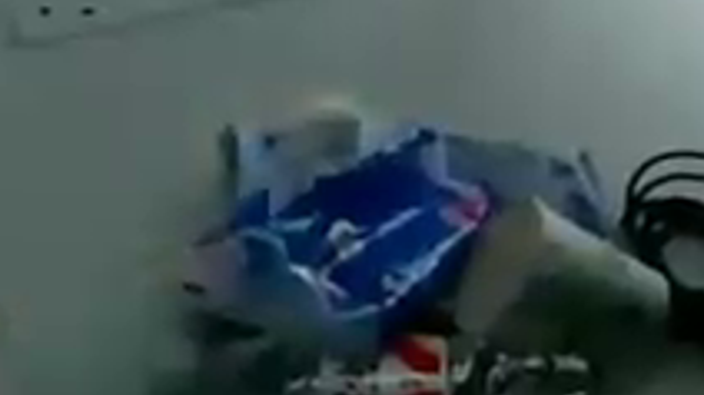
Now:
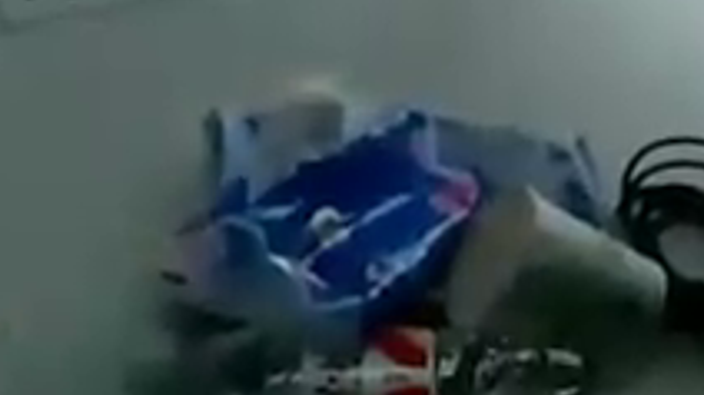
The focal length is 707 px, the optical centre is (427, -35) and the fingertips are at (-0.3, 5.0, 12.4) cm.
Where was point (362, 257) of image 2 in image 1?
[378, 268]
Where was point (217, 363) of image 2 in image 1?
[237, 370]
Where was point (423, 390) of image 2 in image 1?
[437, 394]
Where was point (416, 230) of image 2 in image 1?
[428, 242]
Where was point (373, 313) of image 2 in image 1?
[389, 321]
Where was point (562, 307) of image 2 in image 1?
[569, 314]
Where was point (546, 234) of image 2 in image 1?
[553, 244]
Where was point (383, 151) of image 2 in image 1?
[396, 166]
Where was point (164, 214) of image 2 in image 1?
[181, 226]
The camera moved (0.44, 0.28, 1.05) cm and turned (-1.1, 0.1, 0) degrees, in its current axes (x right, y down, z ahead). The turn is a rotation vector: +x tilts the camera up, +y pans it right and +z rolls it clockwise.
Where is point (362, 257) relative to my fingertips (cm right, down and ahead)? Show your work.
Same point in image 1: (378, 268)
Lens distortion: significant, but it mostly cancels in the depth
With the camera's turn undone = (378, 268) rotated by (1.1, -0.1, 0) degrees = (377, 252)
Disparity in x = 377 − 362 = 15 px
Pixels from centre = 377 − 427 = -50 px
Depth = (focal length × move right − pixels from centre × move ahead) ÷ disparity = (707 × 0.44 − (-50) × 1.05) ÷ 15 = (311.08 − (-52.5)) ÷ 15 = 363.58 ÷ 15 = 24.2 cm
Right of the camera ≈ -2.4 cm
Down from the camera ≈ 10.7 cm
Offset = (right, down, depth) − fingertips = (-2.4, 10.7, 24.2) − (-0.3, 5.0, 12.4) = (-2.1, 5.7, 11.8) cm
Between the fingers? no
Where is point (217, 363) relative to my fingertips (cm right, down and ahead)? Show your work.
Same point in image 1: (237, 370)
Lens distortion: too large to triangulate
Depth by eye ≈ 24.9 cm
Right of the camera ≈ -8.7 cm
Down from the camera ≈ 16.4 cm
Offset = (right, down, depth) − fingertips = (-8.7, 16.4, 24.9) − (-0.3, 5.0, 12.4) = (-8.4, 11.4, 12.5) cm
Between the fingers? no
